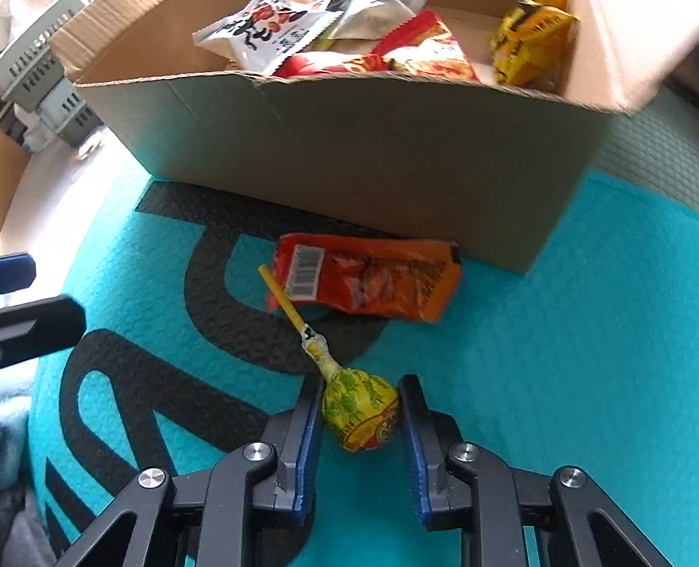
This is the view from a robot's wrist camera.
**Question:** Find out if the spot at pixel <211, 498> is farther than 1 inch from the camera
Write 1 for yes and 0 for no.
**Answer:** 1

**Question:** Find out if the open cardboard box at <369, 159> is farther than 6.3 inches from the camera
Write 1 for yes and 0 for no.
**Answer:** 0

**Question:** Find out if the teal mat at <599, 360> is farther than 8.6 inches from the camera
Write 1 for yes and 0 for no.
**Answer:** 0

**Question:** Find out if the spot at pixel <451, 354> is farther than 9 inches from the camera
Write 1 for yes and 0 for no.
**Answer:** 0

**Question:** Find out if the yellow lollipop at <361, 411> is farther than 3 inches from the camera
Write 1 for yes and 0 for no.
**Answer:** 1

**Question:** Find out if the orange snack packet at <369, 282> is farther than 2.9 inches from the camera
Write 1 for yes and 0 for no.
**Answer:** 1

